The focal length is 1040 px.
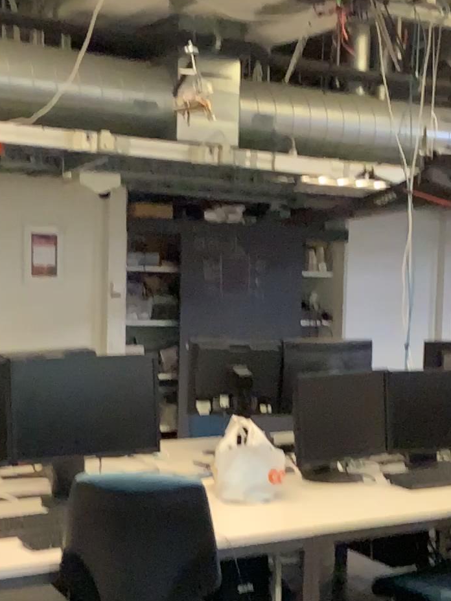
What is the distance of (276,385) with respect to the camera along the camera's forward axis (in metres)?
4.83

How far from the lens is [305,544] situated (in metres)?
3.36

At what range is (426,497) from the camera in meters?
3.72

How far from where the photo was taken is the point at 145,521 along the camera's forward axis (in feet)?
8.60

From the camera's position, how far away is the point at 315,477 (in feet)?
13.6

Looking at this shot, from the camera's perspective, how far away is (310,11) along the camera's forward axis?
5016mm

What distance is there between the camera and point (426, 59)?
4.18 m

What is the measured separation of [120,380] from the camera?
3.60 m

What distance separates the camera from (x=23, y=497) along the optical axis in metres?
3.53
